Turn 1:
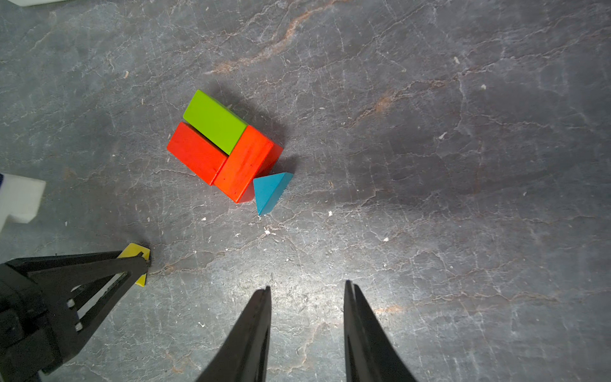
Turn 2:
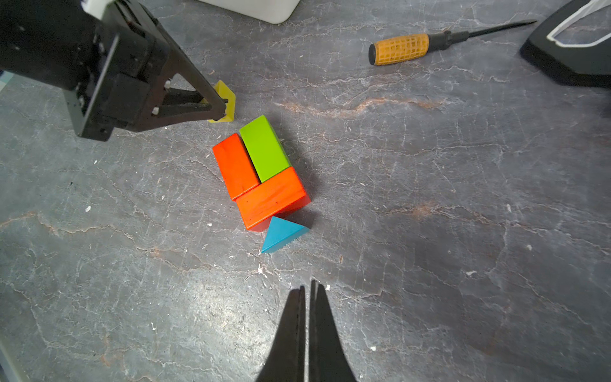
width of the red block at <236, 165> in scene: 3 centimeters
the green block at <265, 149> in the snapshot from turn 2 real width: 3 centimeters
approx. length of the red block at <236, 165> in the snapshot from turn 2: 6 centimeters
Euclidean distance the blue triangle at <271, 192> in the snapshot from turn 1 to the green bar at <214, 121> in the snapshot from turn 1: 8 centimeters
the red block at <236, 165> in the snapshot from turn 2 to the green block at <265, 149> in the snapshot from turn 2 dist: 3 centimeters
